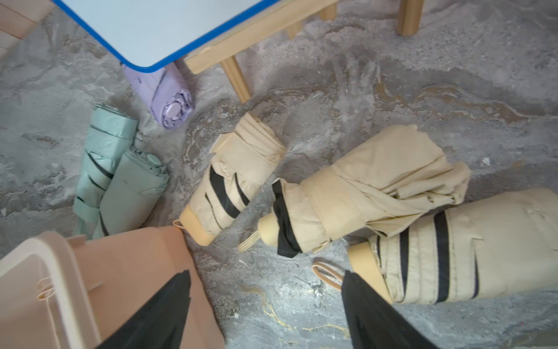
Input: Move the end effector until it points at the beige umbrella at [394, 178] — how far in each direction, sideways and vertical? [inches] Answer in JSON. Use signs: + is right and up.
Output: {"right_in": 3.8, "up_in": 0.7}
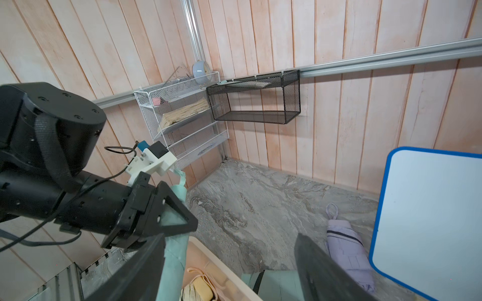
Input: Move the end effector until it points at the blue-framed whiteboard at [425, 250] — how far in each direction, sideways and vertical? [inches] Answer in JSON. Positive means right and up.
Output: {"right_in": 12.0, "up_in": -6.4}
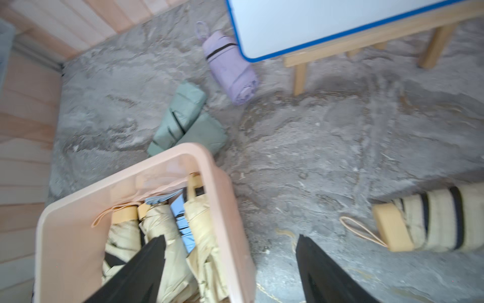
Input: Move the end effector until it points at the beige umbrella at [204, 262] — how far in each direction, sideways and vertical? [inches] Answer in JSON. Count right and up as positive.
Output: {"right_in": -1.5, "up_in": -5.3}
